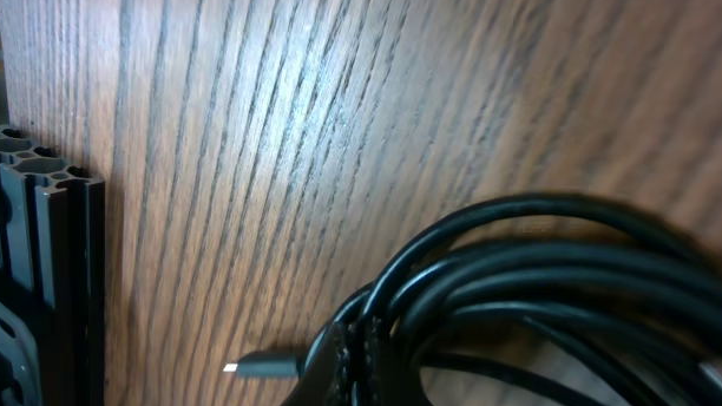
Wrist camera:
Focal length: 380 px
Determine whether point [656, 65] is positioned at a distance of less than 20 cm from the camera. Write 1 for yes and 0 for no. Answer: 1
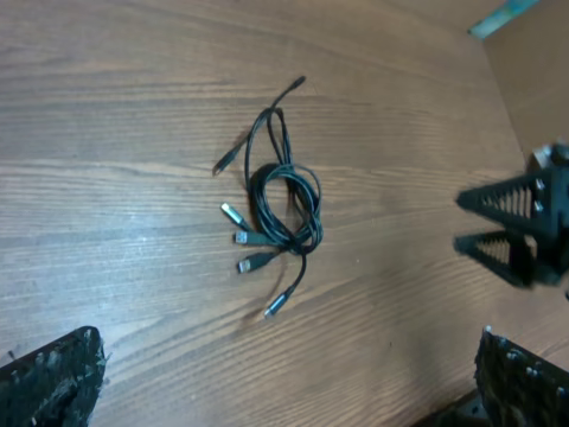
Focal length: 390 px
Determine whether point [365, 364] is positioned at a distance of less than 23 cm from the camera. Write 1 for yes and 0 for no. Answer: 0
